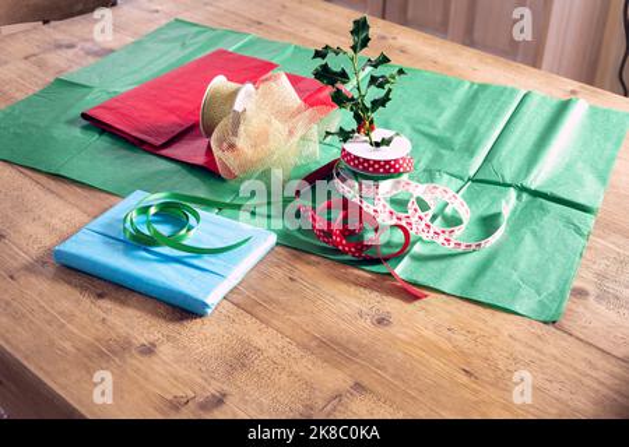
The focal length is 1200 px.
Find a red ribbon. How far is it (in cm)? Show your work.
Location: (351, 229)
Endpoints: (304, 180), (427, 296)
Size in pixels = sqrt((427 - 304)^2 + (296 - 180)^2) = 169 px
True size: about 20.7 cm
Depth = focal length * true size / size in pixels = 1200 * 20.7 / 169 = 147.0 cm
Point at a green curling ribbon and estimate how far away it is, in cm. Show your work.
Location: (181, 215)
Endpoints: (123, 220), (250, 236)
Size in pixels = sqrt((250 - 123)^2 + (236 - 220)^2) = 128 px
True size: about 15.8 cm
Depth = focal length * true size / size in pixels = 1200 * 15.8 / 128 = 148.1 cm
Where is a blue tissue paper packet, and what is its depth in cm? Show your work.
Location: (165, 261)
Endpoints: (56, 250), (255, 264)
Size in pixels = sqrt((255 - 56)^2 + (264 - 250)^2) = 199 px
True size: about 23.3 cm
Depth = focal length * true size / size in pixels = 1200 * 23.3 / 199 = 140.5 cm
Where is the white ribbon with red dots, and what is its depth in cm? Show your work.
Location: (414, 210)
Endpoints: (334, 180), (499, 238)
Size in pixels = sqrt((499 - 334)^2 + (238 - 180)^2) = 175 px
True size: about 21.8 cm
Depth = focal length * true size / size in pixels = 1200 * 21.8 / 175 = 149.5 cm
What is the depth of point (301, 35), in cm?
198.6
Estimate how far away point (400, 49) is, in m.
1.928
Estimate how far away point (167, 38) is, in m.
1.986
